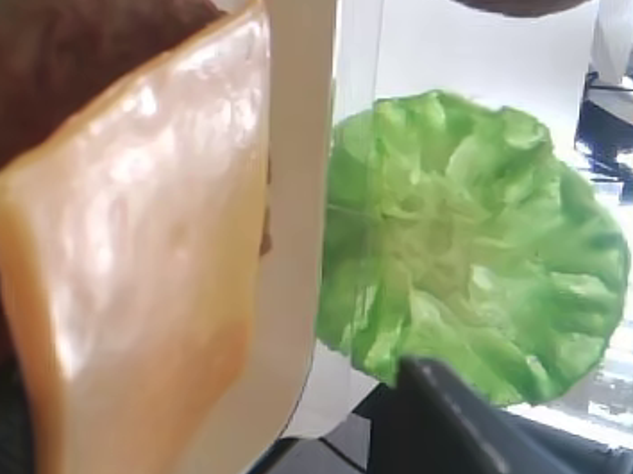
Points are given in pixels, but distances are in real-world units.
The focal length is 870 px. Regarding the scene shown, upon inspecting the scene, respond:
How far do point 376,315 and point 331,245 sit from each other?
0.035 m

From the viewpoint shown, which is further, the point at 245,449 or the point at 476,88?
the point at 476,88

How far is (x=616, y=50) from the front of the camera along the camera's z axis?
1.090 meters

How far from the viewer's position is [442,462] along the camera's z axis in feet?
0.348

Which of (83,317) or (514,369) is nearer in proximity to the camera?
(83,317)

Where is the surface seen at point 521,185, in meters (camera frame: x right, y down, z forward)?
(0.067, -0.017, 0.299)

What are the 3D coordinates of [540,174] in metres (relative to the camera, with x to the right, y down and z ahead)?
(0.072, -0.021, 0.295)

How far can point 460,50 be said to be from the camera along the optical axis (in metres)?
0.425

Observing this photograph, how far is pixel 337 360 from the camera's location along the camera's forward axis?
37.8 centimetres

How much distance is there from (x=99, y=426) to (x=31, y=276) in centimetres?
2.8

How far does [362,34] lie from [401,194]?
0.235 feet

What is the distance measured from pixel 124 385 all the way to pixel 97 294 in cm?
1.7

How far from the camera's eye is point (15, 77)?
12.5cm

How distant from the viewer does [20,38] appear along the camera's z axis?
126 millimetres

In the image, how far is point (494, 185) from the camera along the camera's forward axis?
11.90 inches

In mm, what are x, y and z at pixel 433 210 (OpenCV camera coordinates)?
(41, -10, 313)

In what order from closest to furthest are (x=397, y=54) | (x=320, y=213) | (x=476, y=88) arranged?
1. (x=320, y=213)
2. (x=397, y=54)
3. (x=476, y=88)

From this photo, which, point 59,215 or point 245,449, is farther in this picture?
point 245,449

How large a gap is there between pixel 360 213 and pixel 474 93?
0.170m

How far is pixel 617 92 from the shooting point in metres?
1.492

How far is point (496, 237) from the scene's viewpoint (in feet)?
1.015

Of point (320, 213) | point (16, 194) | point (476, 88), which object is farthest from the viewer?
point (476, 88)

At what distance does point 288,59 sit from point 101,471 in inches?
6.27
